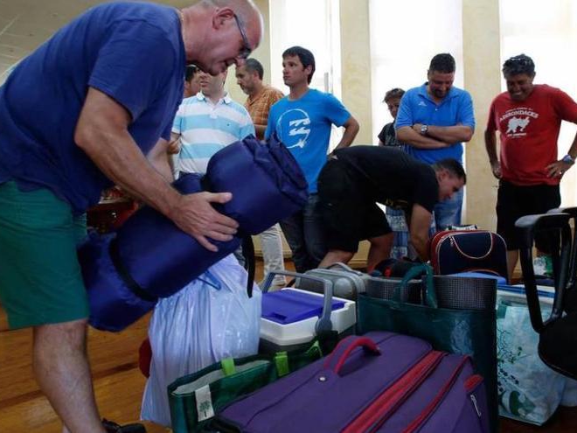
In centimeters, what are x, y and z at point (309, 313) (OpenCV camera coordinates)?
(6, 26, 139)

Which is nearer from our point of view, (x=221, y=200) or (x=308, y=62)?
(x=221, y=200)

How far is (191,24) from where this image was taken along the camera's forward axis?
108 centimetres

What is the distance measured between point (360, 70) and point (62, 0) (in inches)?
147

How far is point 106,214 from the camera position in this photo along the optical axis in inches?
166

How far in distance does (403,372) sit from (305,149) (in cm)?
183

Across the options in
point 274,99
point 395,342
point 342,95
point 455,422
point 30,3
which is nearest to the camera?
point 455,422

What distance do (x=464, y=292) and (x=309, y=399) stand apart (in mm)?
559

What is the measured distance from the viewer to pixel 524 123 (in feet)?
8.98

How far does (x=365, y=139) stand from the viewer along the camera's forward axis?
13.3 feet

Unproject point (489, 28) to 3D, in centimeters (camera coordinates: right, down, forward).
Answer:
(148, -139, 370)

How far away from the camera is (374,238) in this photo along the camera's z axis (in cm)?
240

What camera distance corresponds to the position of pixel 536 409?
55.4 inches

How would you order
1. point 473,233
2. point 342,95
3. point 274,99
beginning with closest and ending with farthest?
point 473,233 → point 274,99 → point 342,95

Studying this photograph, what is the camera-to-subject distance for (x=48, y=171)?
1.05 meters

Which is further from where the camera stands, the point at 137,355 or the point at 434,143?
the point at 434,143

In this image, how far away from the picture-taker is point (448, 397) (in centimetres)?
98

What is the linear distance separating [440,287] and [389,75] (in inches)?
122

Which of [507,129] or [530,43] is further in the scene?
[530,43]

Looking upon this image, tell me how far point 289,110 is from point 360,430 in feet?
7.00

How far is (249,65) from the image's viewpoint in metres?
3.14

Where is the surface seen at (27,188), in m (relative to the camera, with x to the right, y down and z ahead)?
(-0.51, -0.05, 1.03)

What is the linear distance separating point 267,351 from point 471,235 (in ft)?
3.57
